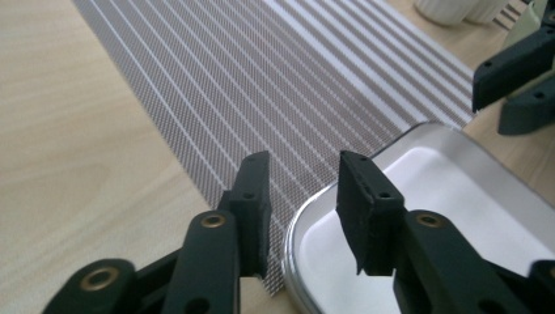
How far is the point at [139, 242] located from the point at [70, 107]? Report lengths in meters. 0.093 m
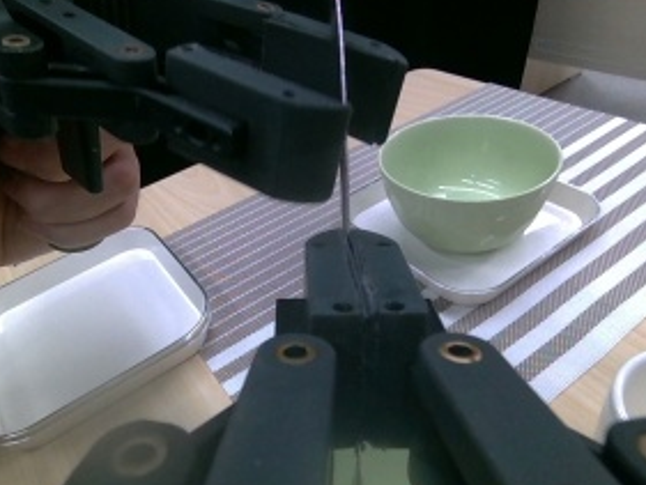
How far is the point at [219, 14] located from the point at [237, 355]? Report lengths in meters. 0.220 m
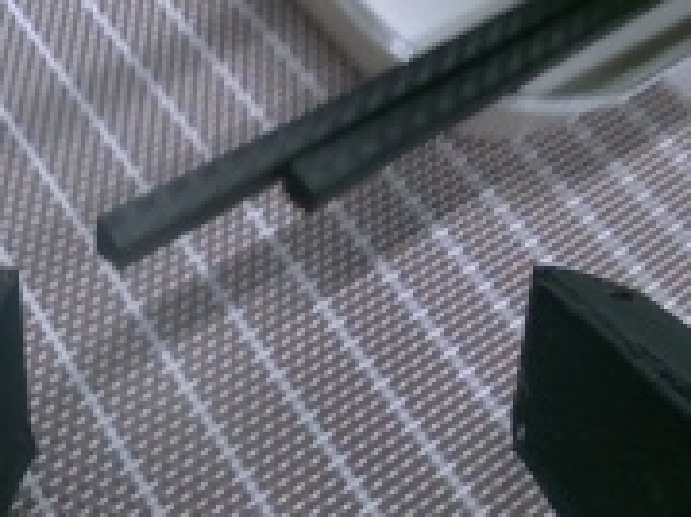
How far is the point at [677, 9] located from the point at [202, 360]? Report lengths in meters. 0.122 m
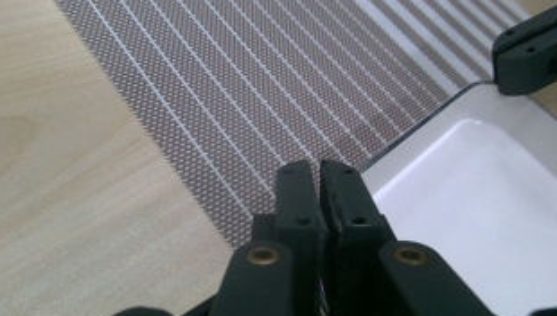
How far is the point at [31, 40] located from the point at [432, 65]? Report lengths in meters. 0.200 m
